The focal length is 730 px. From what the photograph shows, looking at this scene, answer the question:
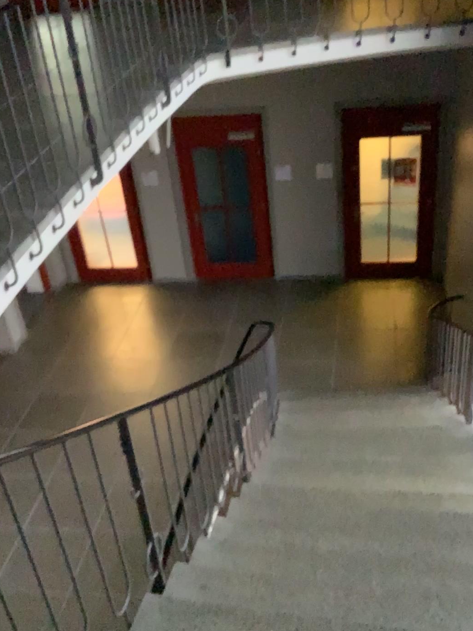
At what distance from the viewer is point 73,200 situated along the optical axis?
3.97 meters

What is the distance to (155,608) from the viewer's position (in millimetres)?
2729

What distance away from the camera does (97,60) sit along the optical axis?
4.07 metres

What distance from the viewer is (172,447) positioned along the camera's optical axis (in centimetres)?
319

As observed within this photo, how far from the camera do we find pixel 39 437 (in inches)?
84.6

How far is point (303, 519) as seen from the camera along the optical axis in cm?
385

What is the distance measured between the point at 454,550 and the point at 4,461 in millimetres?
2318

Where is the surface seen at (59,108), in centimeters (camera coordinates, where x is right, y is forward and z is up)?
(-87, 366, 102)

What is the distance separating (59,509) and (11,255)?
1.34m

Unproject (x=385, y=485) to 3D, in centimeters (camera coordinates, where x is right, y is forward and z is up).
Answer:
(90, 440, -102)

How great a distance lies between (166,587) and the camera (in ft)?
9.53

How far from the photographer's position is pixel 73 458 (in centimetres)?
230

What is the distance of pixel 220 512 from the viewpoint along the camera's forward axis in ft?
12.9

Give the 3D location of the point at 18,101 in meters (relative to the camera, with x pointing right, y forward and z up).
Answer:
(-0.93, 3.19, 0.92)
